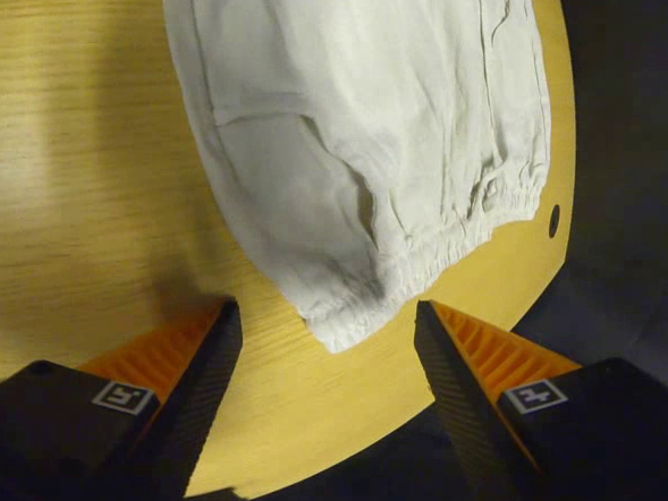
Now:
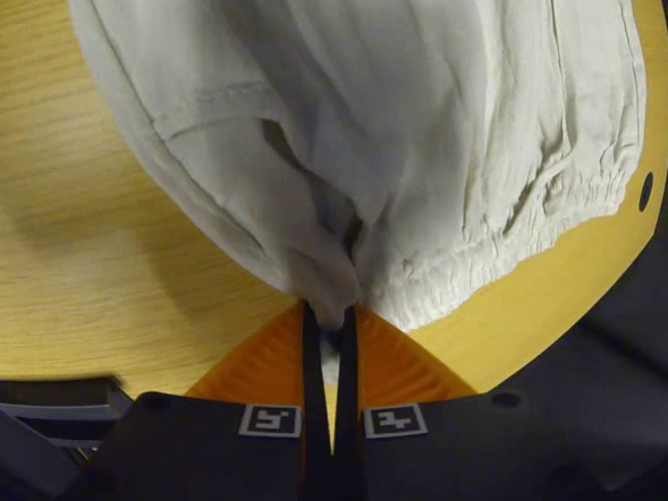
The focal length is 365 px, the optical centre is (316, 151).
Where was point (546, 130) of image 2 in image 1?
[483, 148]
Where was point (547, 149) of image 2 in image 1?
[484, 162]
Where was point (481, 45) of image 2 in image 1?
[443, 79]
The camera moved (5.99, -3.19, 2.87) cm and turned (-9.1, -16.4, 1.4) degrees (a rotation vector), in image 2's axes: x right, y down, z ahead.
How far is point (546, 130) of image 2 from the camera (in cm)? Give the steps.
Same point in image 1: (483, 148)
Lens distortion: too large to triangulate
Depth ≈ 17.6 cm
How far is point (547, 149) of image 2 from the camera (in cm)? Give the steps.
Same point in image 1: (484, 162)
Lens distortion: too large to triangulate
Depth ≈ 17.8 cm
